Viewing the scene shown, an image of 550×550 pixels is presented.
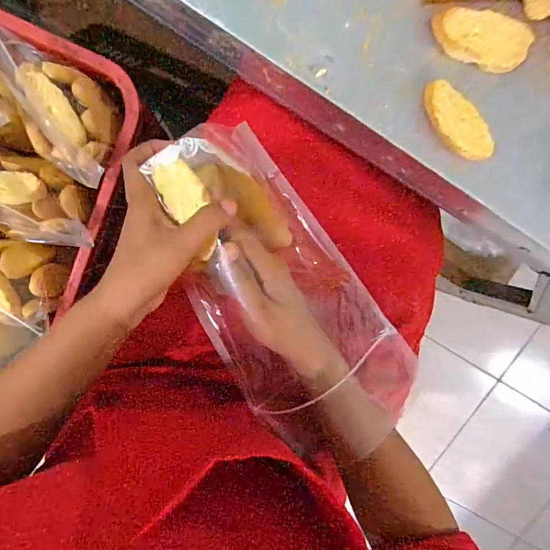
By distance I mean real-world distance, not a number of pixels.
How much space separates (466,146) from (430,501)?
32.5 cm

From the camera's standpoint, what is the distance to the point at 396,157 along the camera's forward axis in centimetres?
42.6

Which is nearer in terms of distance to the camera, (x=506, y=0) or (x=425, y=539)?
(x=425, y=539)

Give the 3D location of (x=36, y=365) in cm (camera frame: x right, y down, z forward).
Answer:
(-18.6, 7.0, 27.2)

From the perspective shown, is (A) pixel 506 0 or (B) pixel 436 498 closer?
(B) pixel 436 498

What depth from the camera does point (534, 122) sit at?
0.40 meters

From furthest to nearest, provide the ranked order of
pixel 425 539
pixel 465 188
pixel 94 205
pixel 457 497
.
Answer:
pixel 457 497 > pixel 94 205 > pixel 465 188 > pixel 425 539

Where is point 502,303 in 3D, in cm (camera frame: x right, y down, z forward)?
(44.0, 6.0, 80.6)

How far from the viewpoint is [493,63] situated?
1.257 feet

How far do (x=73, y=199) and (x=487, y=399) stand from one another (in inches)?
51.42

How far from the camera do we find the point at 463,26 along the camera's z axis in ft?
1.20

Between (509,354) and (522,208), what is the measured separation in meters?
1.18

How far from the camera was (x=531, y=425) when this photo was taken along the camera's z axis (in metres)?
1.21

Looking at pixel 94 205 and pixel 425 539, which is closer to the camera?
pixel 425 539

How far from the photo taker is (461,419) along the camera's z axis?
1.33 m

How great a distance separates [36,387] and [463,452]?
1.44 m

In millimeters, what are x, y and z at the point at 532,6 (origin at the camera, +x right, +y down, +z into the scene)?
(225, -237, 385)

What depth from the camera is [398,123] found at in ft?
1.29

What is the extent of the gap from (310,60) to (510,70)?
0.593 feet

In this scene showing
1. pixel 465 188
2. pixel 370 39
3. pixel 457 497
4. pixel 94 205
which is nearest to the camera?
pixel 370 39

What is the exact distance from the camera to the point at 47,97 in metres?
0.42

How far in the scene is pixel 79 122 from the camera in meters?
0.43

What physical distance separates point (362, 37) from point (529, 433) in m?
1.30
